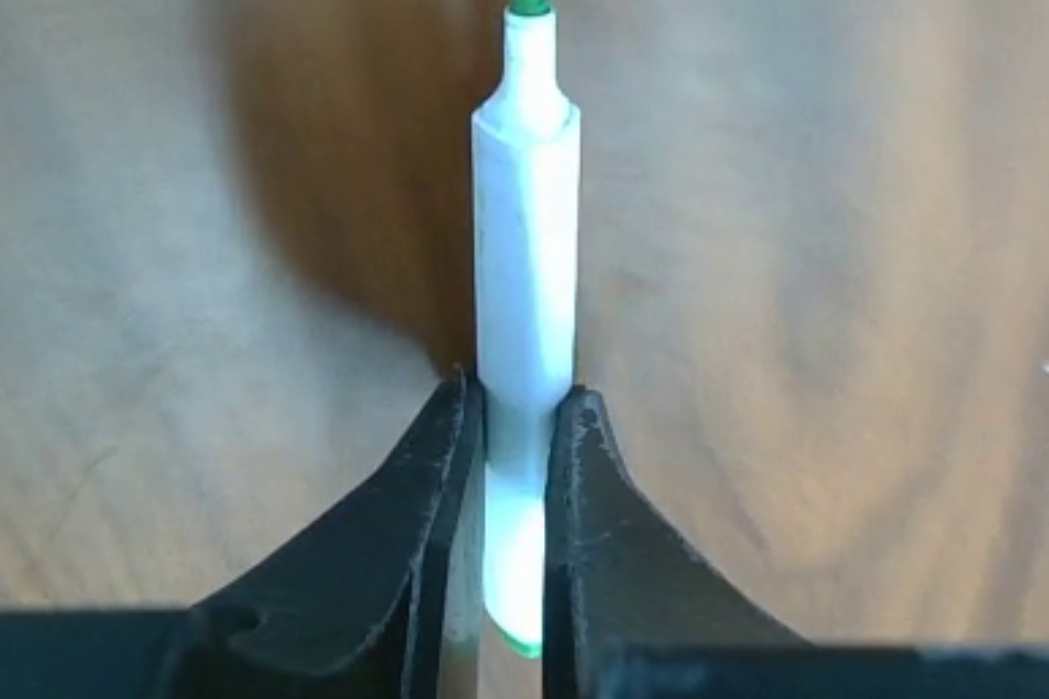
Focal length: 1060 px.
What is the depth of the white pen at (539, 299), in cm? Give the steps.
True size ≈ 1.2 cm
Edges: (475, 299), (576, 299)
Apparent size = 576 − 475 = 101 px
Distance = focal length × true size ÷ apparent size = 1060 × 1.2 ÷ 101 = 12.6 cm
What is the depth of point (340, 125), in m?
0.131
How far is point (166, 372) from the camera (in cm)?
14.5
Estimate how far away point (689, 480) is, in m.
0.172
